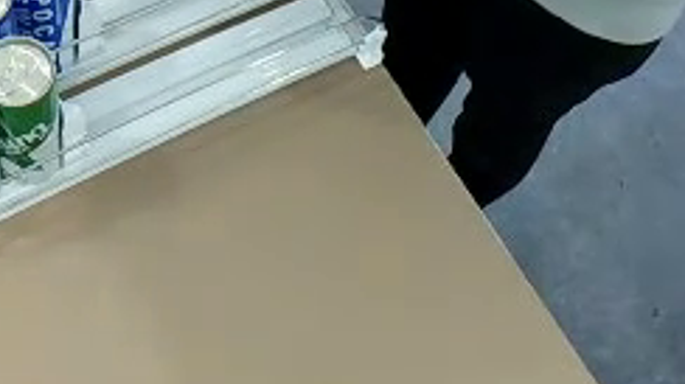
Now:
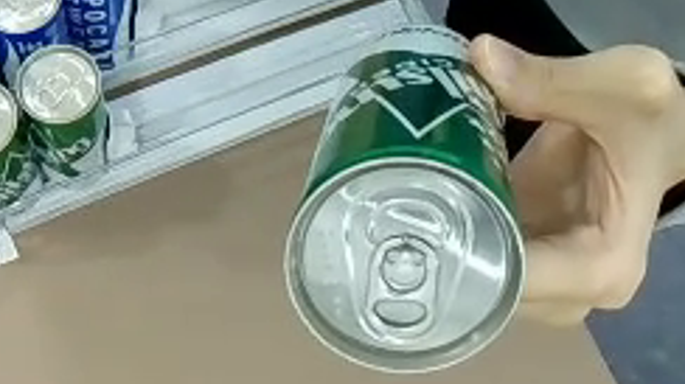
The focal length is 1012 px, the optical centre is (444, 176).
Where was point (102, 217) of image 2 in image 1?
[60, 209]
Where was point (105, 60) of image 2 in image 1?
[53, 58]
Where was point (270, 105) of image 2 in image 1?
[210, 95]
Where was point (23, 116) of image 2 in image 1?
out of view
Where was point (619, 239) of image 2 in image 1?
moved
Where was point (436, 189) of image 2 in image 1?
moved
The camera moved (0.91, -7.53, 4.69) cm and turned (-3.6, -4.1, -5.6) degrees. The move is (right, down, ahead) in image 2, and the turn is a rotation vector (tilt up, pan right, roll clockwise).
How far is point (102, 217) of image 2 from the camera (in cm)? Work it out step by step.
Match in image 1: (60, 209)
Lens distortion: too large to triangulate
Depth by eye: about 69.3 cm
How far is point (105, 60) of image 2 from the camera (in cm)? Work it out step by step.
Match in image 1: (53, 58)
Lens distortion: too large to triangulate
Depth by eye: about 69.3 cm
